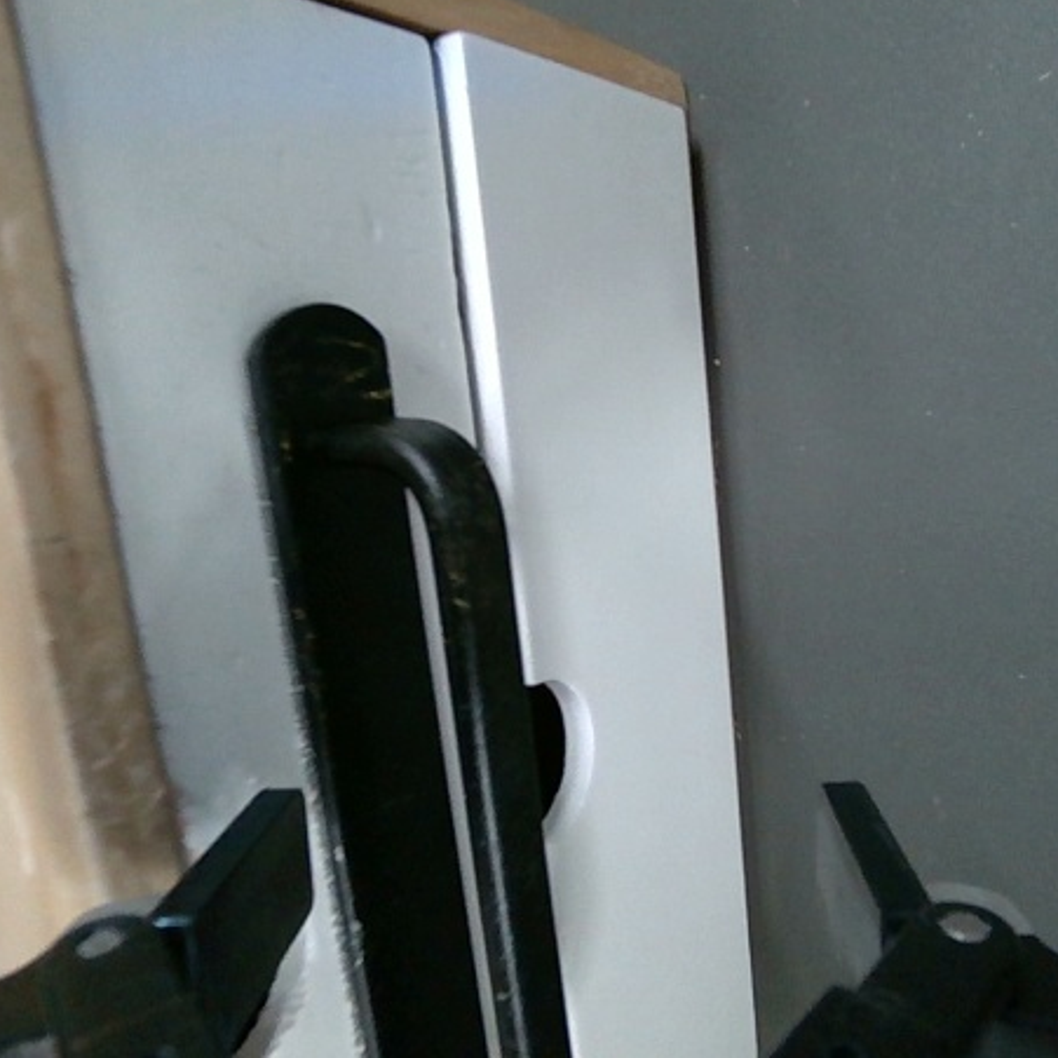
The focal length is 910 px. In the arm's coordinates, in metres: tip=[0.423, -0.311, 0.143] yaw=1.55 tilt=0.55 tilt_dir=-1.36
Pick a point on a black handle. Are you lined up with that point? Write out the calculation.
Black handle: at (456, 683)
Spot straight below the gripper: (567, 848)
Offset right in the picture ≈ -0.012 m
Offset up in the picture ≈ 0.034 m
Picture right, in the arm's axes = (cos(yaw), sin(yaw)) = (cos(1.55), sin(1.55)) = (0.021, 1.000)
Picture up, in the arm's axes = (-sin(yaw), cos(yaw)) = (-1.000, 0.021)
Move = offset right × picture right + offset up × picture up = -0.012 × (0.021, 1.000) + 0.034 × (-1.000, 0.021) = (-0.034, -0.011) m
Goal = tip + move = (0.423, -0.311) + (-0.034, -0.011) = (0.389, -0.322) m
Distance to move = √((-0.034)² + (-0.011)²) = 0.036 m
Lined up (within 0.02 m)? 0.036 ≥ 0.02, so no
